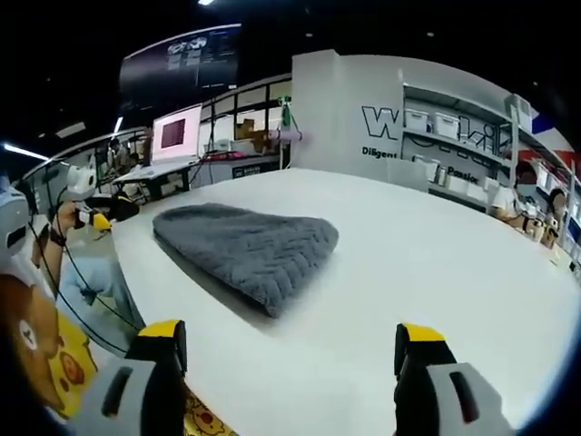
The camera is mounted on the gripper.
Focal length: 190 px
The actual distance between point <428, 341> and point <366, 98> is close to 297.0 cm.
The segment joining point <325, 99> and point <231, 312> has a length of 305.3 cm.
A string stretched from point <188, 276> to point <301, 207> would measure 36.3 cm.
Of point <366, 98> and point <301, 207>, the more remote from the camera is point <366, 98>.
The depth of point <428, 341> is 6.8 cm.
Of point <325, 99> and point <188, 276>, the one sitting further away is point <325, 99>.
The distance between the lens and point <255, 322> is 19.3 cm.
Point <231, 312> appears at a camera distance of 20.3 cm.
